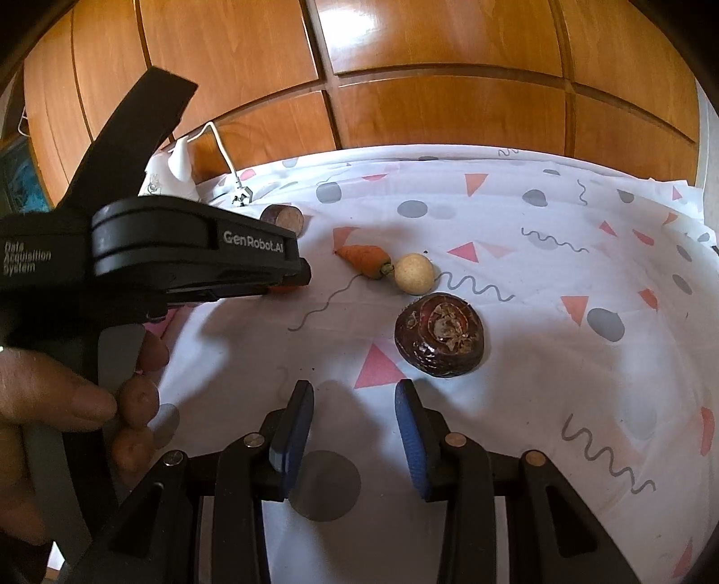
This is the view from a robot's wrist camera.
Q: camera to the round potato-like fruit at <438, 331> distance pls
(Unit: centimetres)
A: 12.1cm
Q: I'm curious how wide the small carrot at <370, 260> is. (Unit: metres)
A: 0.021m
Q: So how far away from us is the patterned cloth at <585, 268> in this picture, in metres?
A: 0.158m
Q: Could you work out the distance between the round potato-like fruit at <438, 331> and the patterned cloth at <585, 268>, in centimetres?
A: 15.4cm
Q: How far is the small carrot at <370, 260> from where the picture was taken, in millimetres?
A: 183mm
